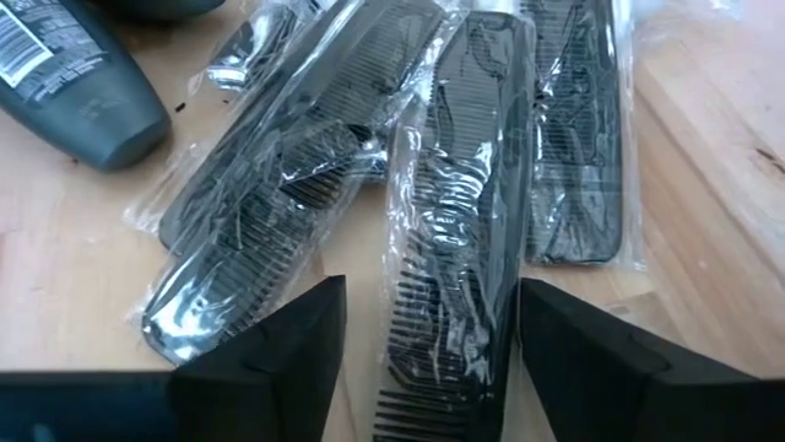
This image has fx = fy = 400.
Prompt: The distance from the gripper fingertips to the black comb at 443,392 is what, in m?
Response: It's 0.027 m.

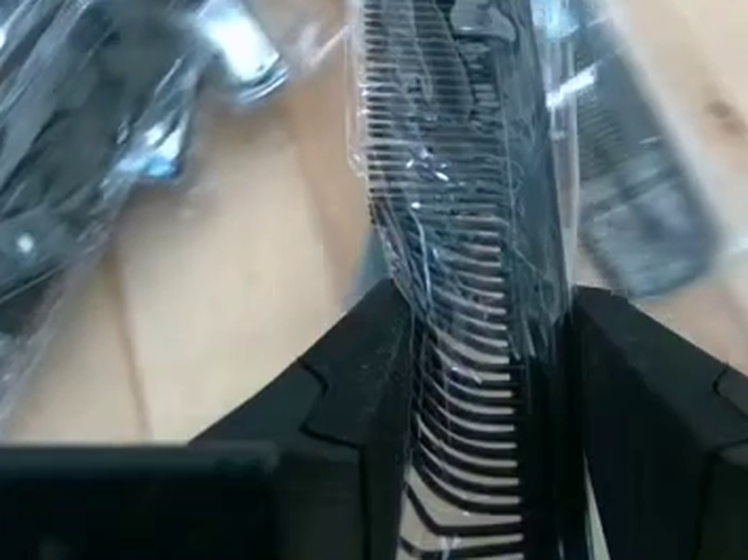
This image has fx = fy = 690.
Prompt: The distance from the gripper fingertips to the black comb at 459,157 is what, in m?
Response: It's 0.025 m.

